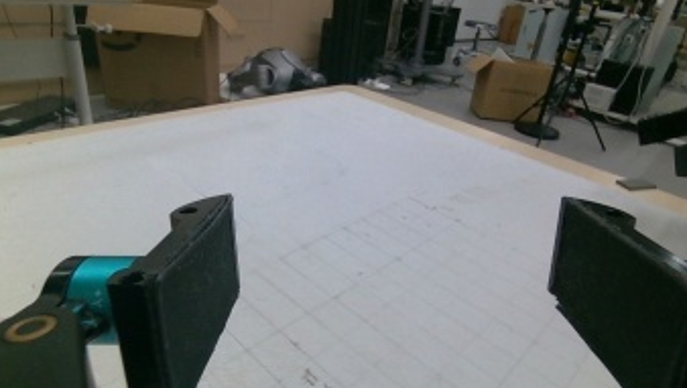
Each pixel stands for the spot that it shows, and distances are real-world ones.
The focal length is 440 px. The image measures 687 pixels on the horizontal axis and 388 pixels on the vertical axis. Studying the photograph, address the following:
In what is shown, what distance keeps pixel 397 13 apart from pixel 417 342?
3673mm

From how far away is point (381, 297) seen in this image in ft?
0.840

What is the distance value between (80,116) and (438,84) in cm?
248.9

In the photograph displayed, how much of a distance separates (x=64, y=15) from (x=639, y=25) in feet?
11.201

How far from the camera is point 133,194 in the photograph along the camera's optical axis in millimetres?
329

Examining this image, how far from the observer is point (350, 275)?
0.272 metres

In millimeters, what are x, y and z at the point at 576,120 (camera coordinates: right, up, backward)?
(1606, 505, -3006)

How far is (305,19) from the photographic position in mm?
3228

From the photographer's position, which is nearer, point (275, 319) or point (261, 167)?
point (275, 319)

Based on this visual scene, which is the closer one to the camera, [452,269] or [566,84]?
[452,269]

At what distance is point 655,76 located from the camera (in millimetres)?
3002

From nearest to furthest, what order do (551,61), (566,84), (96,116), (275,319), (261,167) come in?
(275,319) < (261,167) < (96,116) < (566,84) < (551,61)

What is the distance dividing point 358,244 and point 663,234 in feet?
0.881

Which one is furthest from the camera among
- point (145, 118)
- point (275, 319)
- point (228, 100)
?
point (228, 100)

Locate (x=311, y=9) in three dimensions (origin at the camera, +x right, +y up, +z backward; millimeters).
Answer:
(-228, 1347, -3233)

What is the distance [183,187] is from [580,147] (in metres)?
2.644

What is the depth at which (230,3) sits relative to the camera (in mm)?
2740

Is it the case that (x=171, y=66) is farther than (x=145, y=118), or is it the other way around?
(x=171, y=66)

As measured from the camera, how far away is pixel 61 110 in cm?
203.7

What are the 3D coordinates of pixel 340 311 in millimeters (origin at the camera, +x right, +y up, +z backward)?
(-2, -65, -243)

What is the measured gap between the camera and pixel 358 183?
1.265 ft

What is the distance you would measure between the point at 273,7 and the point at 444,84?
1.401 meters

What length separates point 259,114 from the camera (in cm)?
51.4
